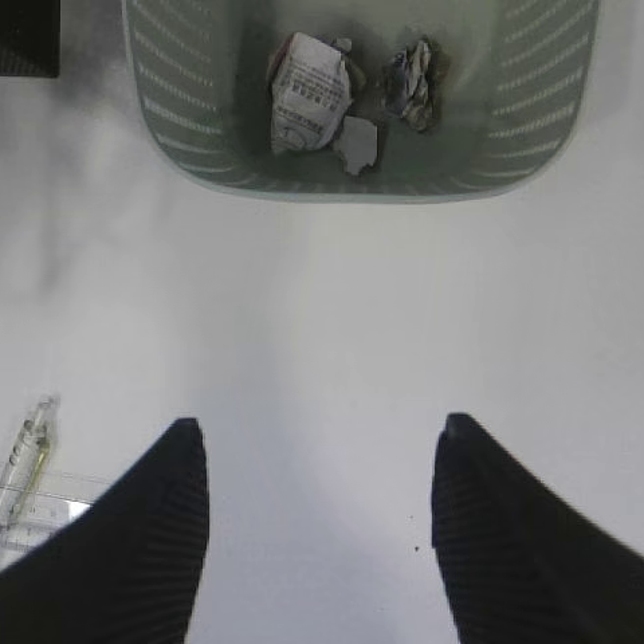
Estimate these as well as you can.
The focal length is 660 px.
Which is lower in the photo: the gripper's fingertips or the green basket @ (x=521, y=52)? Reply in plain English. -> In the photo, the gripper's fingertips appear lower than the green basket @ (x=521, y=52).
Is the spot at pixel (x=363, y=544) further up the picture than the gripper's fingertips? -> No.
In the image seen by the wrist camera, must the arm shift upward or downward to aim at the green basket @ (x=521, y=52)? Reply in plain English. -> In the wrist camera image, pointing straight at the green basket requires the gripper to move up.
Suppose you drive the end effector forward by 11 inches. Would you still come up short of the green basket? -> No
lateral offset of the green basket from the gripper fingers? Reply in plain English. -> Centering the tool tip on the green basket calls for a sideways translation of 3.6 inches to the right.
